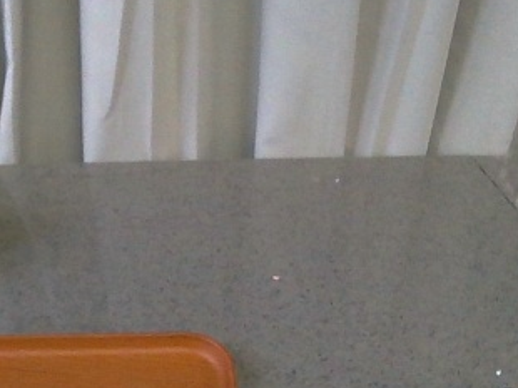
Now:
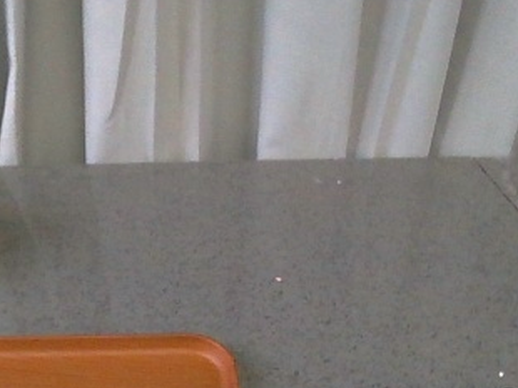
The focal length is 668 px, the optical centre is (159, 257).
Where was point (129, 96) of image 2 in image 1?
[126, 94]
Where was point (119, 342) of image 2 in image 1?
[116, 340]
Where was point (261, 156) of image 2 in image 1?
[259, 154]
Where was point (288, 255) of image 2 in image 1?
[285, 253]
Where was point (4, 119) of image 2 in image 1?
[1, 118]
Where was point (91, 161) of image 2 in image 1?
[88, 159]
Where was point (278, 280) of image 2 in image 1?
[275, 278]
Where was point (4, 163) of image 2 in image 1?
[1, 161]
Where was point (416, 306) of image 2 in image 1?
[414, 305]
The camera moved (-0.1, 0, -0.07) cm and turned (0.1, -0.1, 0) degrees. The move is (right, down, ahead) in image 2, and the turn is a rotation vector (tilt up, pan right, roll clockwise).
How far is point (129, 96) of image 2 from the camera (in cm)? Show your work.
In image 1: (126, 94)
Lens distortion: small
Corrected for the turn = (126, 94) rotated by (-0.1, 0.1, 0) degrees = (127, 95)
Parallax in x = 127 - 129 = -2 px, too small to triangulate
Estimated depth ≈ 67.3 cm
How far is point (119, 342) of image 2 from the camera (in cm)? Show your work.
In image 1: (116, 340)
Lens distortion: small
Corrected for the turn = (116, 340) rotated by (-0.1, 0.1, 0) degrees = (117, 341)
Parallax in x = 117 - 119 = -2 px, too small to triangulate
Estimated depth ≈ 46.4 cm
